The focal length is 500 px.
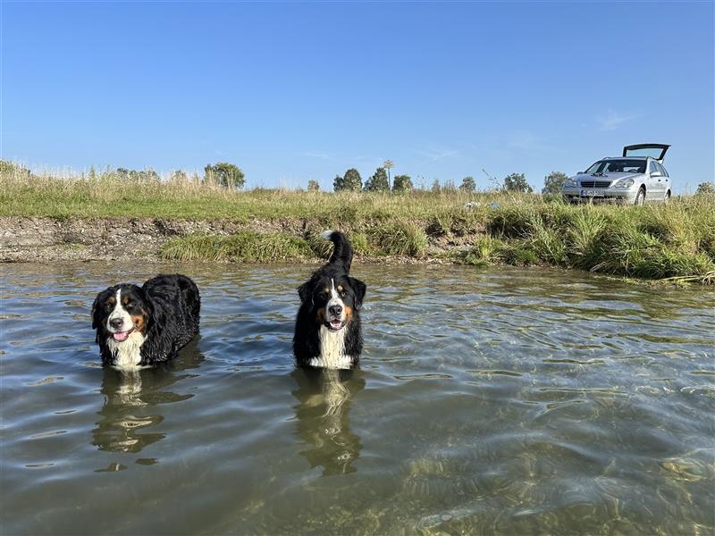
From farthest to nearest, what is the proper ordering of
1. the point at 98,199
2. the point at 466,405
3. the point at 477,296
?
the point at 98,199
the point at 477,296
the point at 466,405

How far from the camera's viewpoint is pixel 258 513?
2742 millimetres

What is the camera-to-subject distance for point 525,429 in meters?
3.71

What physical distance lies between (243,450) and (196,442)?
38cm

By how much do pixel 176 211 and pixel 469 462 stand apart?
14024mm

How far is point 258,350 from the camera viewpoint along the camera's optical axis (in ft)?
19.1

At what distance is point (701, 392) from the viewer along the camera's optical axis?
14.3 ft

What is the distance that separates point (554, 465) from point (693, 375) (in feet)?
8.11

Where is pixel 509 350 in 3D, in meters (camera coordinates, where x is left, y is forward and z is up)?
(-1.70, 5.58, -0.92)

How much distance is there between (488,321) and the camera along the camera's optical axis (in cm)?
695

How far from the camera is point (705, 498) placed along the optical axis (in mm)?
2873

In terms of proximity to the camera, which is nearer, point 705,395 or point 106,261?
point 705,395

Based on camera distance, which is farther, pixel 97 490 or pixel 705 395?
pixel 705 395

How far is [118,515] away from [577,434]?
305 cm

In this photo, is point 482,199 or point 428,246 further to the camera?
point 482,199

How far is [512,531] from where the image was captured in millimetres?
2605

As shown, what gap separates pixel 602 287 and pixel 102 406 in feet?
29.6

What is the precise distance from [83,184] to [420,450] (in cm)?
1826

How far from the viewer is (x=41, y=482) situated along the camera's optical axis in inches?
117

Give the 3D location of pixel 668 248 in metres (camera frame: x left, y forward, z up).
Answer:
(-7.11, 11.45, 0.44)

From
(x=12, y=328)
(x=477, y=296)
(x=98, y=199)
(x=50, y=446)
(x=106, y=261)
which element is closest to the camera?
(x=50, y=446)

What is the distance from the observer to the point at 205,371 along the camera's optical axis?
515 cm

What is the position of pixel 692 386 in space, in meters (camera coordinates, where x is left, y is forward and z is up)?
(-3.00, 4.48, -1.06)
